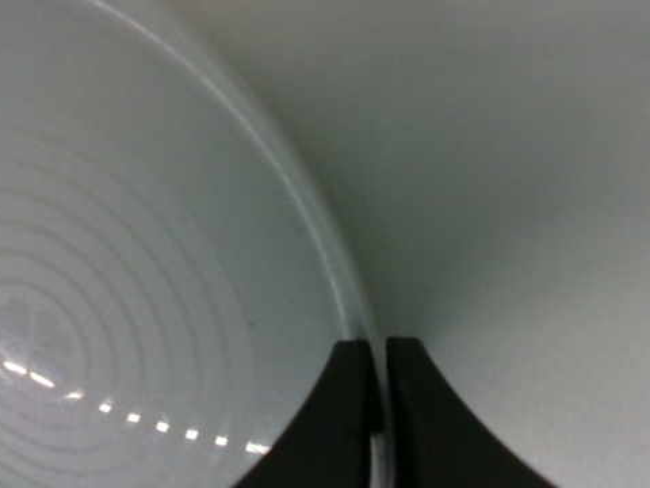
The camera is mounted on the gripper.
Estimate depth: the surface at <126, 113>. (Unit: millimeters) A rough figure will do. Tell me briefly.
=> Depth: 117 millimeters.
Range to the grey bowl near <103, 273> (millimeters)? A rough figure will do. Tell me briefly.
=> 128 millimeters.
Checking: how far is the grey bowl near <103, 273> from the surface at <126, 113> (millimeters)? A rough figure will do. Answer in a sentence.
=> That's roughly 33 millimeters.
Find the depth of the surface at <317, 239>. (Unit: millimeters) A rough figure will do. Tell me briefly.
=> About 115 millimeters.
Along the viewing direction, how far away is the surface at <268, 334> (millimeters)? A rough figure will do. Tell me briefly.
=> 122 millimeters.
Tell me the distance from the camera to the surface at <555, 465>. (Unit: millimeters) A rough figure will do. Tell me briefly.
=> 120 millimeters.
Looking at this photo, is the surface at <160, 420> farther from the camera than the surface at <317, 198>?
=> yes
